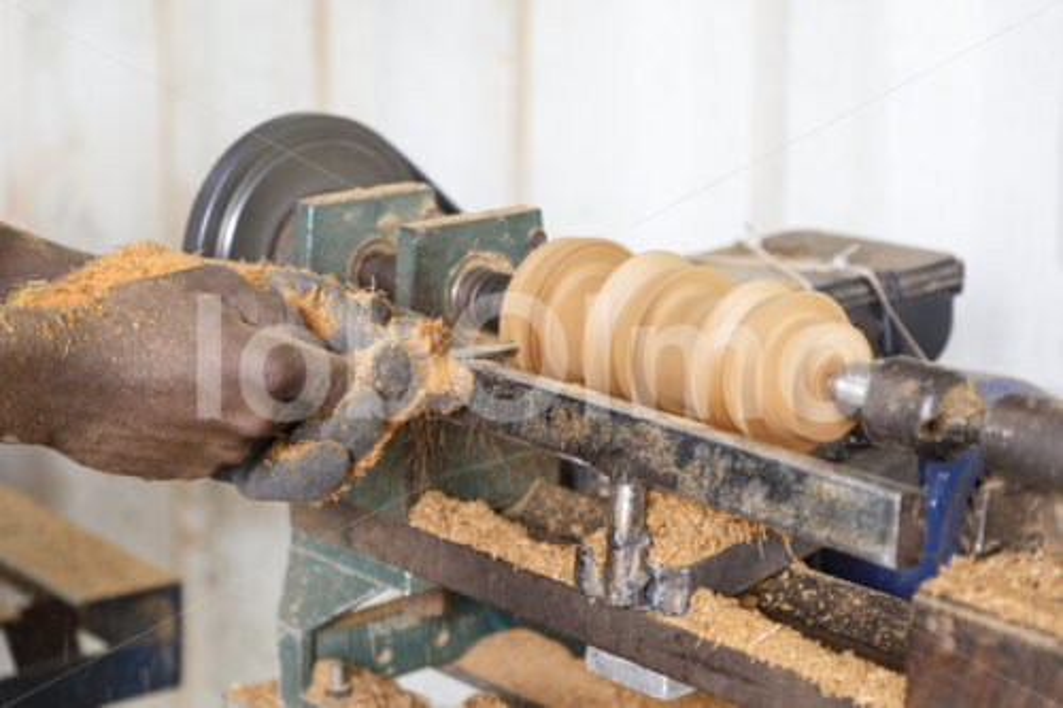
The real width of the metal rod at [704, 464] is roughly 3.5 centimeters.
Relative to the camera, the metal rod at [704, 464] sits at a depth of 95.6 centimeters.
